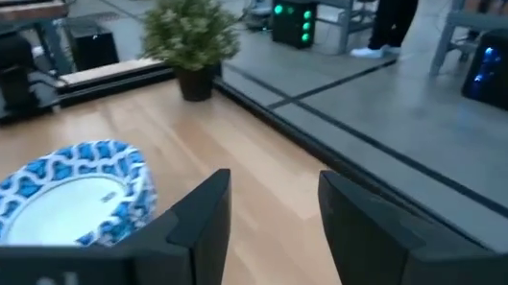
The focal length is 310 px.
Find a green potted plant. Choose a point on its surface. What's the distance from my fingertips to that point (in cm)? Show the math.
Where the fingertips would meet: pixel (269, 190), depth ≈ 10.9 cm
Green potted plant: pixel (189, 40), depth ≈ 54.2 cm
Ahead = object depth - fingertip depth = 54.2 - 10.9 = 43.3 cm
Right of the fingertips ≈ -9.8 cm
Down from the fingertips ≈ -18.9 cm
Total distance = sqrt(ahead^2 + right^2 + down^2) = sqrt(43.3^2 + (-9.8)^2 + (-18.9)^2) = 48.3 cm
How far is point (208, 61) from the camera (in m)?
0.56
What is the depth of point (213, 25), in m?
0.55
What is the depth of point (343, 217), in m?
0.08
